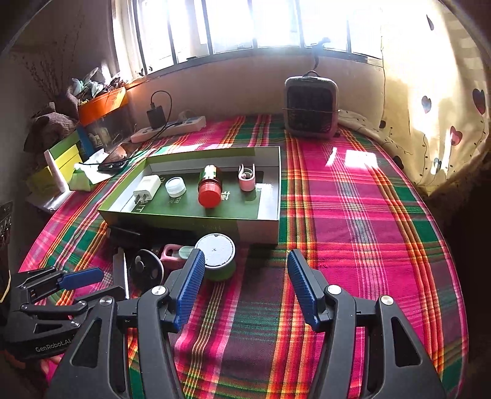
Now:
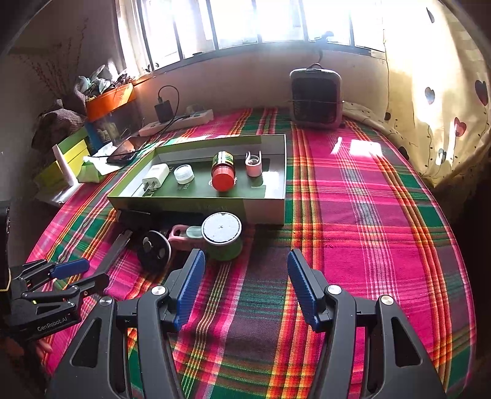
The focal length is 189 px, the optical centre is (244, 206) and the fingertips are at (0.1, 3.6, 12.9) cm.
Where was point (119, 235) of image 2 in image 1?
[111, 251]
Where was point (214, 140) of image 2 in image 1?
[205, 151]
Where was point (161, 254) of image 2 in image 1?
[154, 275]
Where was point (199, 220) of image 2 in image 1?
[191, 239]
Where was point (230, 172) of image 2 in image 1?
[216, 189]
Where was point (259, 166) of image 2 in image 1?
[252, 180]
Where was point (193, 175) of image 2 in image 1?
[185, 188]
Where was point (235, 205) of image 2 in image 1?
[228, 224]
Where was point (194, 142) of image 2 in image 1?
[185, 153]
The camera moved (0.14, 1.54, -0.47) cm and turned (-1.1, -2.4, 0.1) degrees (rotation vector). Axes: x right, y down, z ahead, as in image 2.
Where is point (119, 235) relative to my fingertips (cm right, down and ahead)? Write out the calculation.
In image 1: (111, 251)
Lens distortion: too large to triangulate
Estimated depth ≈ 19.9 cm
Right of the camera ≈ -15.8 cm
Down from the camera ≈ 3.8 cm
From the fingertips = (right, down, depth) − fingertips = (-15.8, 3.8, 19.9) − (0.1, 3.6, 12.9) = (-15.9, 0.2, 7.0) cm
Is that point where the fingertips would close? no
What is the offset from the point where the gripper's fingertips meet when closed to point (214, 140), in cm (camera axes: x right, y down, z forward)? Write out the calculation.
In image 1: (205, 151)
Lens distortion: small
Without the rotation = (205, 151) rotated by (1.1, 2.4, -0.1) degrees = (213, 148)
Parallax in y = 148 − 140 = 8 px, too small to triangulate
Estimated depth ≈ 29.5 cm
Right of the camera ≈ -5.0 cm
Down from the camera ≈ -10.8 cm
From the fingertips = (right, down, depth) − fingertips = (-5.0, -10.8, 29.5) − (0.1, 3.6, 12.9) = (-5.1, -14.4, 16.6) cm
Is that point where the fingertips would close? no
